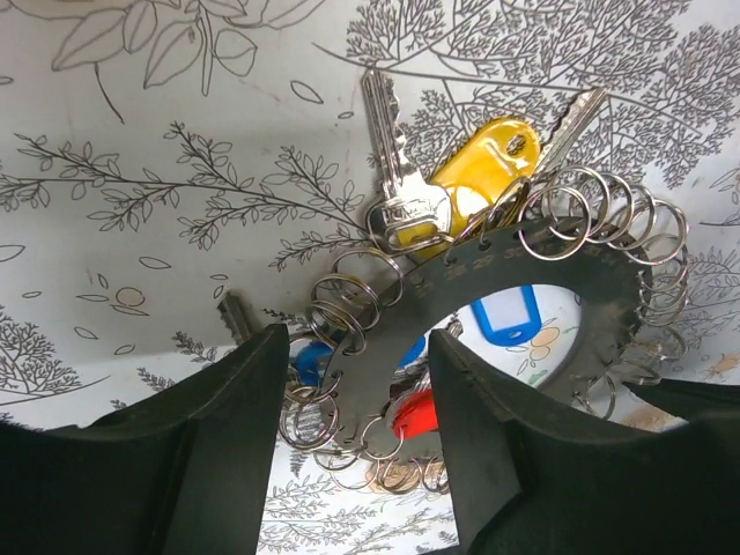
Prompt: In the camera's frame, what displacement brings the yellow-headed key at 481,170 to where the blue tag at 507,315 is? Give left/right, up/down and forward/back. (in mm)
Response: right: 21 mm / down: 45 mm / forward: 43 mm

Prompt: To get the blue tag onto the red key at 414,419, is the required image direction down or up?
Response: down

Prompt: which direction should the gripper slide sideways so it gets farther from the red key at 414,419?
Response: left

